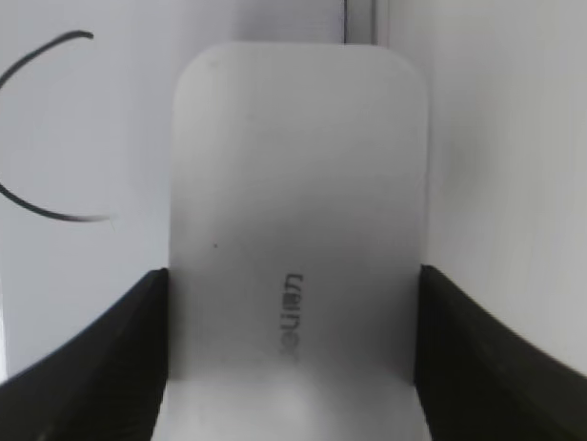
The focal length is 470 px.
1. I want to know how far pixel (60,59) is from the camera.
Pixel (60,59) sits about 19.9 centimeters away.
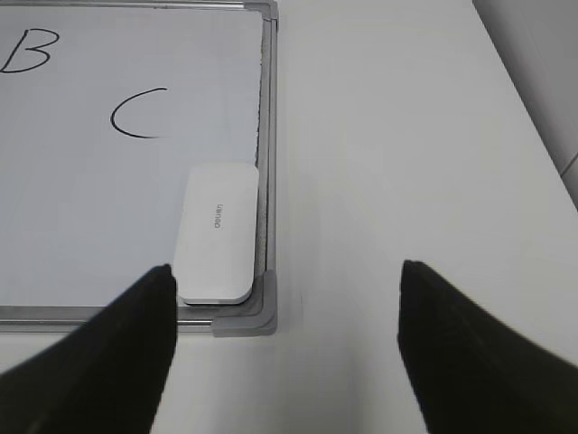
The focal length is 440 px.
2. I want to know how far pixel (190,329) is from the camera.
Pixel (190,329) sits about 33.4 centimeters away.
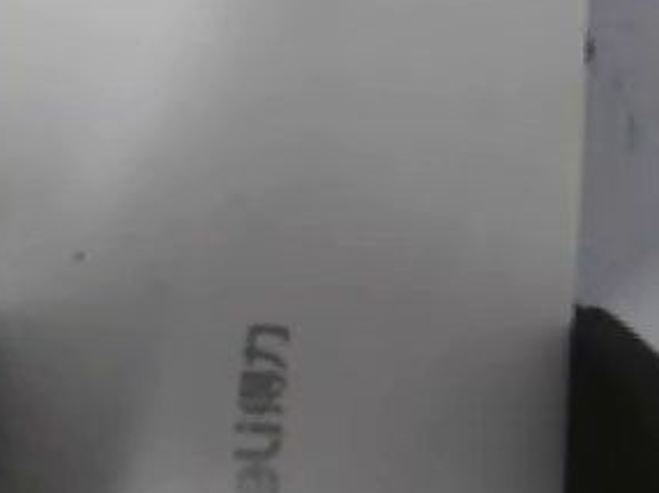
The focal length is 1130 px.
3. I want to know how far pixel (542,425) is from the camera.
Pixel (542,425) sits about 11.6 centimeters away.
